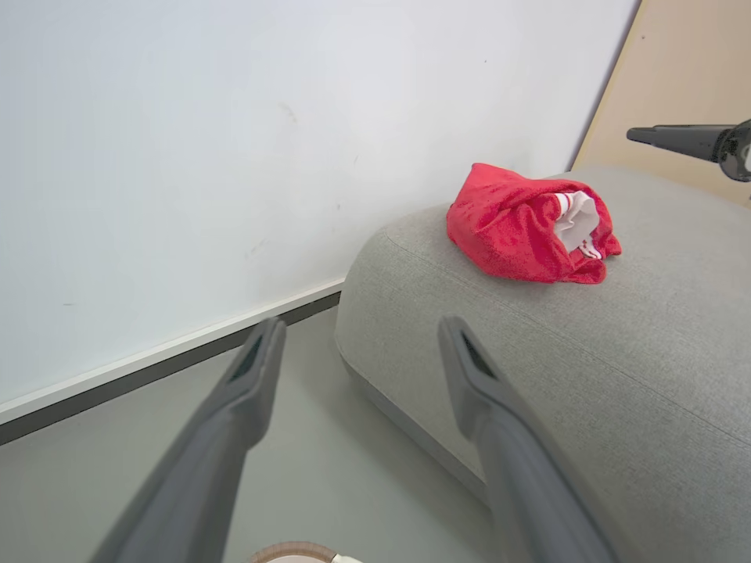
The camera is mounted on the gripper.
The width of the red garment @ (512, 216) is 11.4 cm.
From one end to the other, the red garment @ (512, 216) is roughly 21.8 cm.
